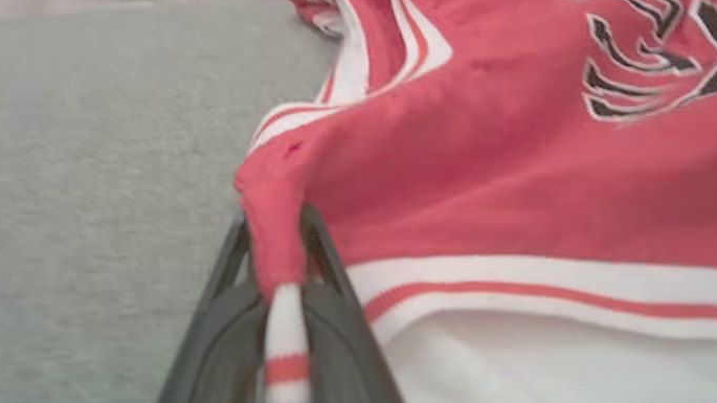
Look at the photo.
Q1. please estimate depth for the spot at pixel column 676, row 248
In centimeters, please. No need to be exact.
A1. Approximately 14 centimeters.

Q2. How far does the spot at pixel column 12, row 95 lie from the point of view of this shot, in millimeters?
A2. It's roughly 192 millimeters from the lens.

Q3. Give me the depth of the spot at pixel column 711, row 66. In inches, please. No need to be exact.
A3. Looks like 8 inches.

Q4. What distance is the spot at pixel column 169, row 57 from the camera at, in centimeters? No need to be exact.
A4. Depth: 22 centimeters.

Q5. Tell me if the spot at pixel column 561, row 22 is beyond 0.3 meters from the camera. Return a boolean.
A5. false

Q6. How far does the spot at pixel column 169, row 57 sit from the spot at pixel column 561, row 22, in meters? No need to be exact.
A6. About 0.16 meters, straight-line.

